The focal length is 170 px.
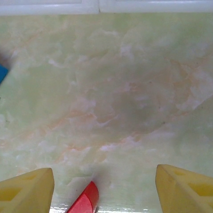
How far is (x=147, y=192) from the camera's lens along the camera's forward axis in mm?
163

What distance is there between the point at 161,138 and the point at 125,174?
0.049 m

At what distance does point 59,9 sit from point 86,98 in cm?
8.9

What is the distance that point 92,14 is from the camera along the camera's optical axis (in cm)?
19.0

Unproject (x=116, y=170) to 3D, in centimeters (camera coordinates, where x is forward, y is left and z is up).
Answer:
(16.9, -0.9, -6.3)

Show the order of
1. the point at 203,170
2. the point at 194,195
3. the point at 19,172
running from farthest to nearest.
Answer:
the point at 19,172 → the point at 203,170 → the point at 194,195

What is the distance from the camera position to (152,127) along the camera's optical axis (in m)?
0.169

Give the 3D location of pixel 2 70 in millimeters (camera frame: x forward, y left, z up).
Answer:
(185, 114, 39)

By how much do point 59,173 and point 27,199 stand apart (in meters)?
0.118

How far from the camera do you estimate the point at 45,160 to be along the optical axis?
0.178 meters

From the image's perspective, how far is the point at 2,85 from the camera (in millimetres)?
194

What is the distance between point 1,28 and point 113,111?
16.8 cm

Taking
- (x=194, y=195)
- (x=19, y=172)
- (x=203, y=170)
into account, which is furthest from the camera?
(x=19, y=172)

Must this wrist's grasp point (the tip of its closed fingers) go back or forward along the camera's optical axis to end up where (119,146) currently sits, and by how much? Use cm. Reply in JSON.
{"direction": "forward", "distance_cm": 7.8}

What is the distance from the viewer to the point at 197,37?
0.173 metres

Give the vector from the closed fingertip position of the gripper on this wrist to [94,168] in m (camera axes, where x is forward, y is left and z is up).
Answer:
(0.079, 0.011, -0.025)

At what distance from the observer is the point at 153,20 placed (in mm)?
181

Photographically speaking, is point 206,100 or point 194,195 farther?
point 206,100

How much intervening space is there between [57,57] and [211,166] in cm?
18.8

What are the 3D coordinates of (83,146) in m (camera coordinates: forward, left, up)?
(0.175, 0.024, -0.040)

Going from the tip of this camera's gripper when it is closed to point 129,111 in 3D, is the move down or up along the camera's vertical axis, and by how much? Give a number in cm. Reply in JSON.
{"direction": "up", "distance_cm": 3.2}

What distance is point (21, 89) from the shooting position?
0.191m

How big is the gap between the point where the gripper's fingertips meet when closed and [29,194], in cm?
4.0

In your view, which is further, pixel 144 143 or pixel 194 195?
pixel 144 143

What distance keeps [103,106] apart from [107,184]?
0.254ft

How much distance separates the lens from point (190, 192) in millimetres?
63
